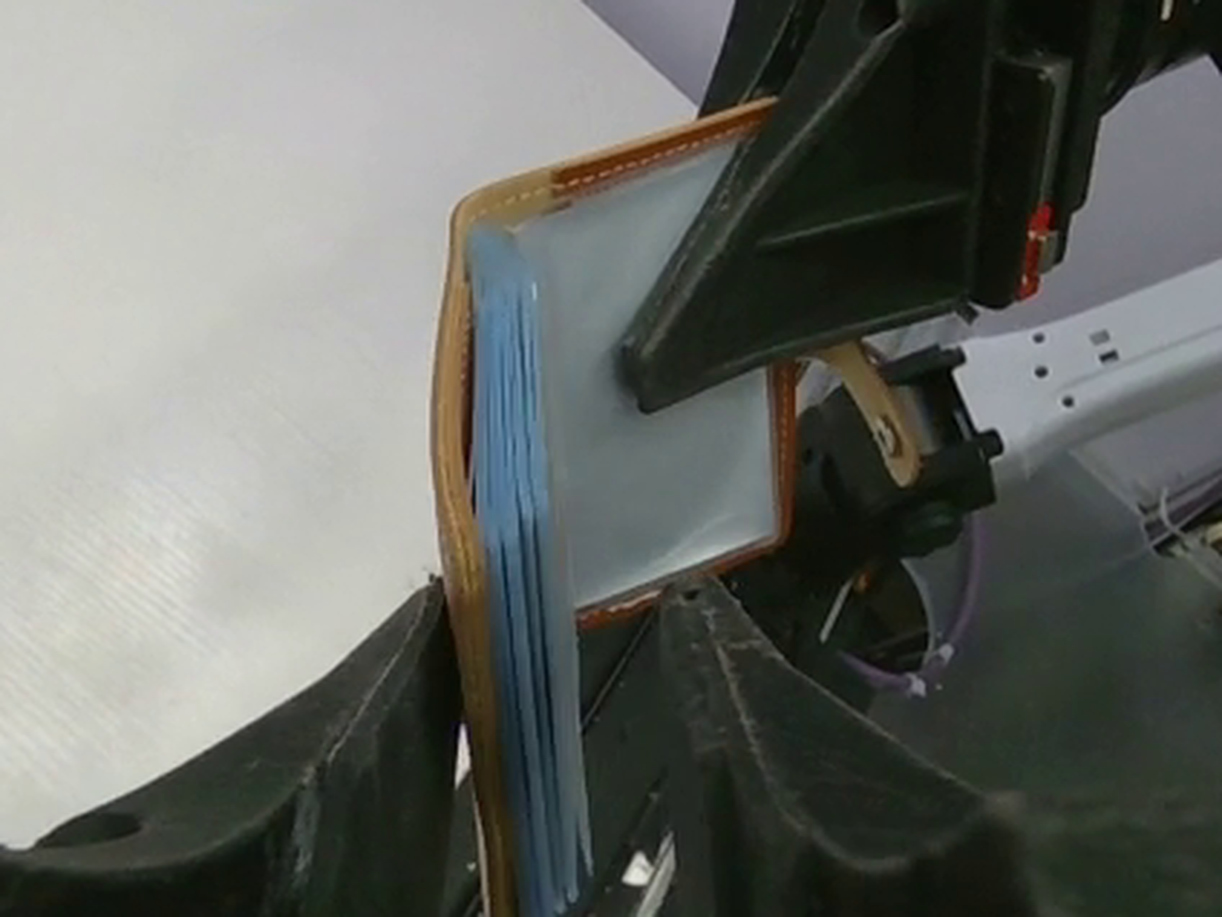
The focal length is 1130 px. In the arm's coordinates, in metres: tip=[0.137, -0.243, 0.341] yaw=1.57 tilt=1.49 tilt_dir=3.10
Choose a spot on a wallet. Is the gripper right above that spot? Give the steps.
Wallet: pixel (672, 494)
Where the gripper would land: (570, 600)
Gap right in the picture ≈ 0.044 m
Gap up in the picture ≈ 0.056 m
Picture right, in the arm's axes = (cos(yaw), sin(yaw)) = (cos(1.57), sin(1.57)) = (0.001, 1.000)
Picture up, in the arm's axes = (-sin(yaw), cos(yaw)) = (-1.000, 0.001)
Move = gap right · picture right + gap up · picture up = 0.044 · (0.001, 1.000) + 0.056 · (-1.000, 0.001) = (-0.056, 0.044) m
Goal = tip + move = (0.137, -0.243) + (-0.056, 0.044) = (0.081, -0.199) m
Distance to move = √((-0.056)² + 0.044²) = 0.071 m
Lined up (within 0.02 m)? 0.071 ≥ 0.02, so no
